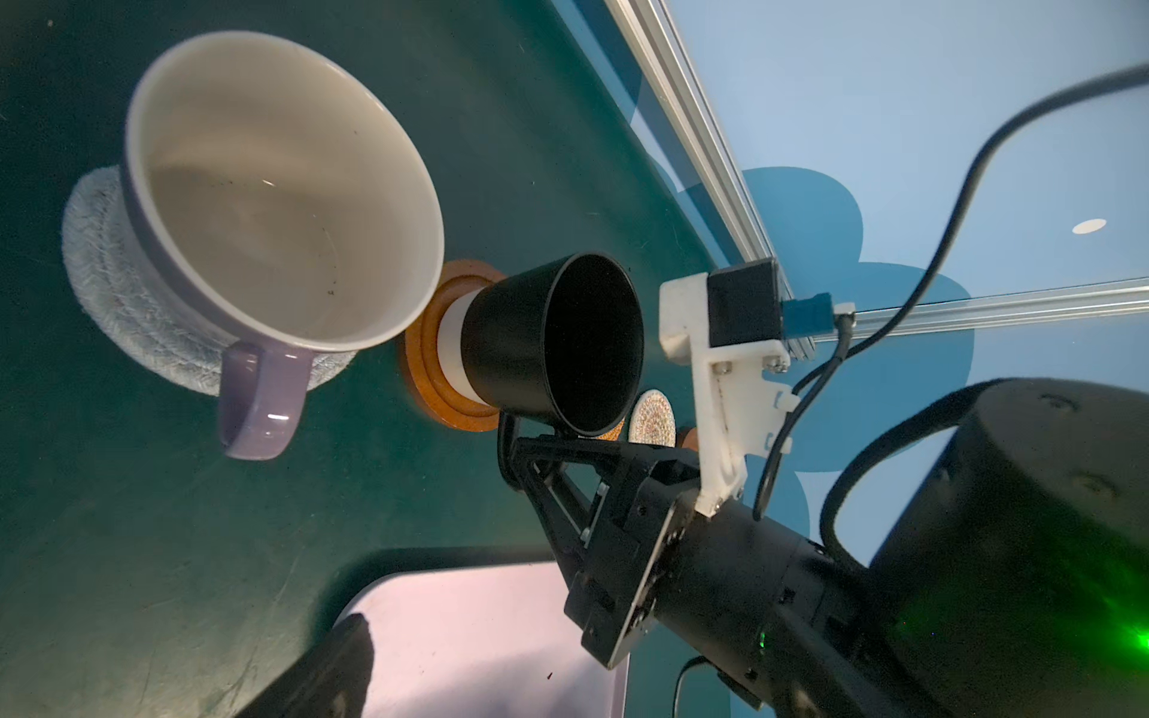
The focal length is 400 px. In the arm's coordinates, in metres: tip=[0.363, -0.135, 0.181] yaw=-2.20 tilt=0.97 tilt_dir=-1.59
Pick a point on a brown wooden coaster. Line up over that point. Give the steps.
Brown wooden coaster: at (428, 379)
Going straight down, the gripper lands at: (304, 513)
Offset right in the image ≈ 0.061 m
Offset up in the image ≈ 0.064 m
Image right, in the arm's axes = (cos(yaw), sin(yaw)) = (cos(-2.20), sin(-2.20)) = (-0.589, -0.808)
Image up, in the arm's axes = (-sin(yaw), cos(yaw)) = (0.808, -0.589)
Move = offset right × image right + offset up × image up = 0.061 × (-0.589, -0.808) + 0.064 × (0.808, -0.589) = (0.016, -0.087) m
New position = tip + move = (0.363, -0.135) + (0.016, -0.087) = (0.379, -0.222) m
Distance to move = √(0.016² + (-0.087)²) = 0.088 m
Lined up before the move (within 0.02 m)? 0.088 ≥ 0.02, so no
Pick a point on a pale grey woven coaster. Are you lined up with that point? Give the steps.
Pale grey woven coaster: at (118, 298)
Going straight down, the gripper lands at: (304, 513)
Offset right in the image ≈ -0.064 m
Offset up in the image ≈ 0.088 m
Image right, in the arm's axes = (cos(yaw), sin(yaw)) = (cos(-2.20), sin(-2.20)) = (-0.589, -0.808)
Image up, in the arm's axes = (-sin(yaw), cos(yaw)) = (0.808, -0.589)
Move = offset right × image right + offset up × image up = -0.064 × (-0.589, -0.808) + 0.088 × (0.808, -0.589) = (0.109, 0.000) m
New position = tip + move = (0.363, -0.135) + (0.109, 0.000) = (0.472, -0.135) m
Distance to move = √(0.109² + 0.000²) = 0.109 m
Lined up (within 0.02 m)? 0.109 ≥ 0.02, so no
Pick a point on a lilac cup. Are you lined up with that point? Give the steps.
Lilac cup: at (280, 205)
Going straight down, the gripper lands at: (304, 513)
Offset right in the image ≈ -0.014 m
Offset up in the image ≈ 0.137 m
Image right, in the arm's axes = (cos(yaw), sin(yaw)) = (cos(-2.20), sin(-2.20)) = (-0.589, -0.808)
Image up, in the arm's axes = (-sin(yaw), cos(yaw)) = (0.808, -0.589)
Move = offset right × image right + offset up × image up = -0.014 × (-0.589, -0.808) + 0.137 × (0.808, -0.589) = (0.119, -0.069) m
New position = tip + move = (0.363, -0.135) + (0.119, -0.069) = (0.482, -0.204) m
Distance to move = √(0.119² + (-0.069)²) = 0.138 m
Lined up (within 0.02 m)? 0.138 ≥ 0.02, so no
